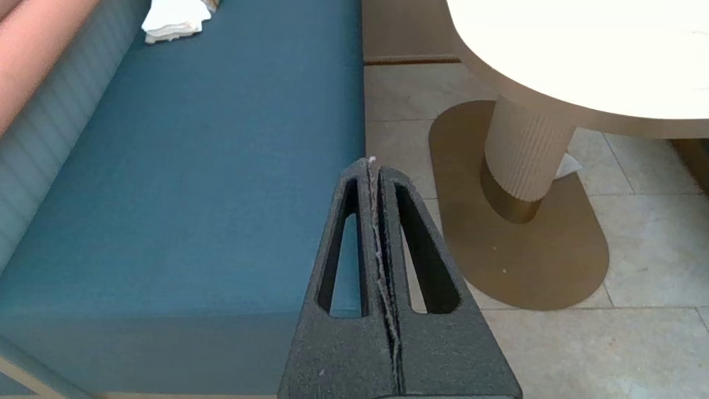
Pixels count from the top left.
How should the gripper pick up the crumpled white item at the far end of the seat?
Pinch it gently and lift straight up
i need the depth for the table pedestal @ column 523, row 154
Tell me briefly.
It's 106.7cm away.
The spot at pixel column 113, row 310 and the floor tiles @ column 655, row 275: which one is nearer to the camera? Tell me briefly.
The nearer one is the spot at pixel column 113, row 310.
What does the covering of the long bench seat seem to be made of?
Fabric or soft upholstery
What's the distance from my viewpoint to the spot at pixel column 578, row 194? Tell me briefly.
About 127.5cm from the camera.
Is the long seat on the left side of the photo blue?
Yes, the long seat is blue.
